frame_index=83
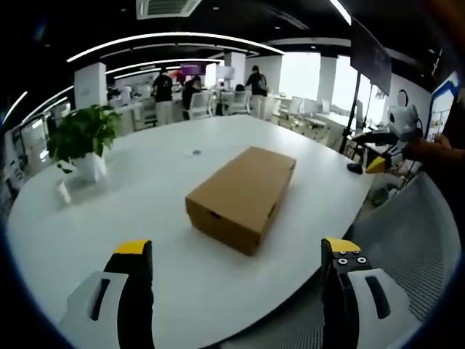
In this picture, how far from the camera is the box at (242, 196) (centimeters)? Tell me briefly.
About 29.3 cm.

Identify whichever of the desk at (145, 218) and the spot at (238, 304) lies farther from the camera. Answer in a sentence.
That would be the desk at (145, 218).

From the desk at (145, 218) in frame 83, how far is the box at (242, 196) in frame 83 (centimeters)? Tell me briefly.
approx 25.3 cm

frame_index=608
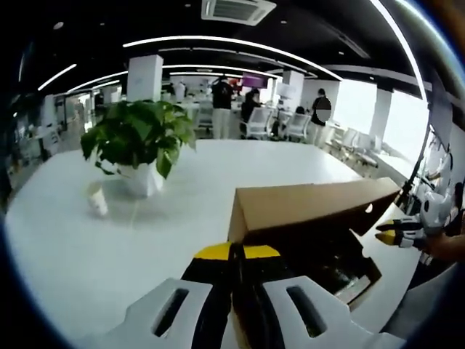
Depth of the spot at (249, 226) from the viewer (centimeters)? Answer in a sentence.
The depth is 9.0 cm.

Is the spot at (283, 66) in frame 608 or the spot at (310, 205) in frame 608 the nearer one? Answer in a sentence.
That would be the spot at (310, 205) in frame 608.

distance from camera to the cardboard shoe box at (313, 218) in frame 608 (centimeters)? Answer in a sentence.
It's about 10.0 cm away.

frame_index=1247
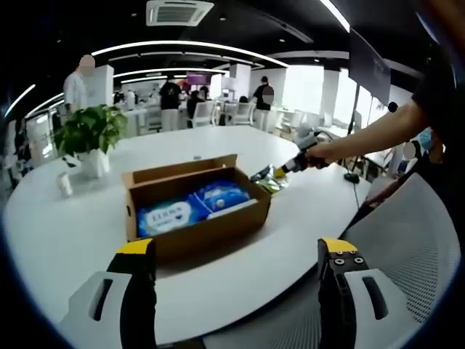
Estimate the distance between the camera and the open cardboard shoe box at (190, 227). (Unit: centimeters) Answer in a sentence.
The open cardboard shoe box at (190, 227) sits about 23.0 cm away.

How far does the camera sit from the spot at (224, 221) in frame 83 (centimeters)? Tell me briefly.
Approximately 25.0 cm.

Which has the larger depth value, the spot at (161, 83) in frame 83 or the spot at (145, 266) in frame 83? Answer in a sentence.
It's the spot at (161, 83) in frame 83.

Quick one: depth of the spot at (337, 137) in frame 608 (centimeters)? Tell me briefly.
Looks like 378.3 cm.

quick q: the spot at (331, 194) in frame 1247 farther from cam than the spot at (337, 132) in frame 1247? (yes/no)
no

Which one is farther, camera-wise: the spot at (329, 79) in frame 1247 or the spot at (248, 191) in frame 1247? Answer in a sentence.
The spot at (329, 79) in frame 1247, it's more distant.

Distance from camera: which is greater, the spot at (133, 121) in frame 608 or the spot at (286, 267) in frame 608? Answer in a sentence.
The spot at (133, 121) in frame 608 lies farther out.

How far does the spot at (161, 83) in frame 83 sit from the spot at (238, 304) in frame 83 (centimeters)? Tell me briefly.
Straight line: 302.8 cm.

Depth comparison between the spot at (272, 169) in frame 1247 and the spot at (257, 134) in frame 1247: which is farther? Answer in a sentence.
I think the spot at (257, 134) in frame 1247.

